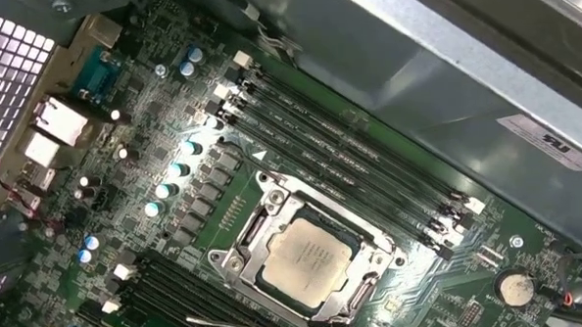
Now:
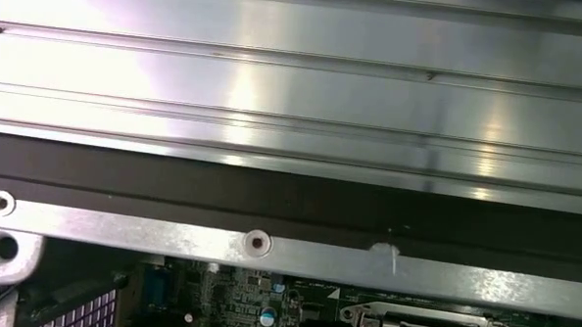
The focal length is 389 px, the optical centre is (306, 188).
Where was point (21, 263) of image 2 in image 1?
out of view
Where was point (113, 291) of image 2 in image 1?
[50, 41]
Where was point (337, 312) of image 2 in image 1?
[254, 172]
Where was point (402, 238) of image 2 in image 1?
moved
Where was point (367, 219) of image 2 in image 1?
moved
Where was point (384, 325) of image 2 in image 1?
[290, 198]
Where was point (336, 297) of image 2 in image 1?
[260, 158]
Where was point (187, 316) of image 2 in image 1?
[115, 113]
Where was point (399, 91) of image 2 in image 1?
hidden
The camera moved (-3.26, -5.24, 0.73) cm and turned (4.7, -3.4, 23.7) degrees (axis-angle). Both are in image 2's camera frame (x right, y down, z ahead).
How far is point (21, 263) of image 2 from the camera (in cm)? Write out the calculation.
Same point in image 1: out of view, so can't triangulate
Estimated depth ≈ 7.6 cm
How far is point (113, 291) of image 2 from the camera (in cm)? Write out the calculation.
Same point in image 1: (50, 41)
Lens distortion: small
With the camera's turn undone = (50, 41) rotated by (-4.7, 3.4, -23.7) degrees = (56, 184)
Disparity in y = 184 - 291 = -107 px
Pixels from centre = 184 - 188 = -4 px
Depth = (focal length × move down - pixels from centre × move ahead) / disparity = (389 × (-5.24) - (-4) × 0.73) / (-107) = (-2038.36 - (-2.92)) / (-107) = -2035.44 / (-107) = 19.0 cm
